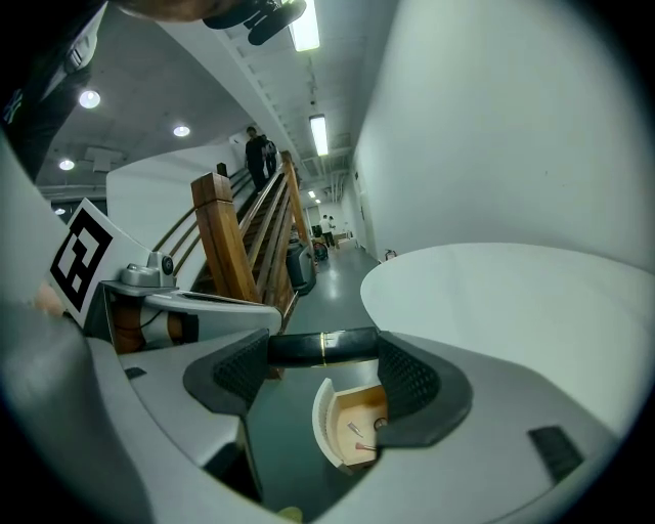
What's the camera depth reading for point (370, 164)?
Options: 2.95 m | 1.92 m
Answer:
1.92 m
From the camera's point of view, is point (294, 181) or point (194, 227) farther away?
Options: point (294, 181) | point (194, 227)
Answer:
point (294, 181)
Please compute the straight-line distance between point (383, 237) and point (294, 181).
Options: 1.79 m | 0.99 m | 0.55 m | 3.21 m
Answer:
1.79 m
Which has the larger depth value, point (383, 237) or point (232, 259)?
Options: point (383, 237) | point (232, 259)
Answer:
point (383, 237)
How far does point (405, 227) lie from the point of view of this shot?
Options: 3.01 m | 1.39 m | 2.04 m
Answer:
1.39 m
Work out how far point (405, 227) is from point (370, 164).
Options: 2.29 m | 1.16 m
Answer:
1.16 m
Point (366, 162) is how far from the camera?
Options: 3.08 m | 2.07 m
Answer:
2.07 m
